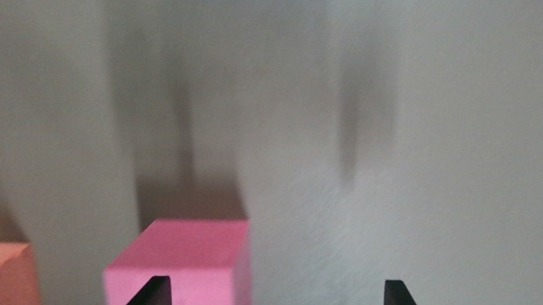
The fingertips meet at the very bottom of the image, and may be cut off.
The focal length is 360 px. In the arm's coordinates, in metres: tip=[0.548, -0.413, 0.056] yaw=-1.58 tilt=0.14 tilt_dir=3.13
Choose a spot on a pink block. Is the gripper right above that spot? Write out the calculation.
Pink block: at (201, 255)
Spot straight below the gripper: (284, 239)
Gap right in the image ≈ -0.039 m
Gap up in the image ≈ 0.015 m, after correcting for the viewing angle (in raw pixels, the point is below the landing spot)
Image right, in the arm's axes = (cos(yaw), sin(yaw)) = (cos(-1.58), sin(-1.58)) = (-0.009, -1.000)
Image up, in the arm's axes = (-sin(yaw), cos(yaw)) = (1.000, -0.009)
Move = gap right · image right + gap up · image up = -0.039 · (-0.009, -1.000) + 0.015 · (1.000, -0.009) = (0.015, 0.039) m
Target = tip + move = (0.548, -0.413) + (0.015, 0.039) = (0.563, -0.374) m
Distance to move = √(0.015² + 0.039²) = 0.042 m
Lined up (within 0.02 m)? 0.042 ≥ 0.02, so no
